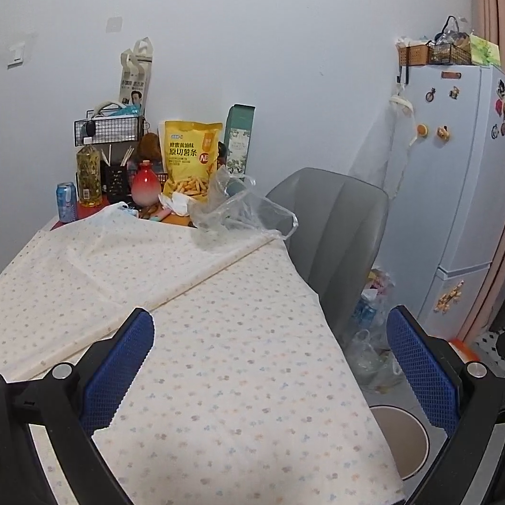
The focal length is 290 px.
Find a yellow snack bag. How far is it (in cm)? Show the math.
Pixel: (190, 145)
Edges: (164, 158), (217, 161)
Apparent span = sqrt((217 - 164)^2 + (161 - 158)^2) = 53 px
True span ≈ 18.1 cm
Distance = focal length * true span / apparent span = 290 * 18.1 / 53 = 99.0 cm
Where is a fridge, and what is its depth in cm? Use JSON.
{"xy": [449, 207], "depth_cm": 101.9}
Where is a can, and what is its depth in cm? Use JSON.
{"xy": [66, 190], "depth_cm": 69.0}
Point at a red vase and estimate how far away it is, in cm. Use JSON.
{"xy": [145, 188], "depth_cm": 88.7}
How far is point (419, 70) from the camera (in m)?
1.078
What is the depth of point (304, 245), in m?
1.036
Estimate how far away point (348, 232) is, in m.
0.910
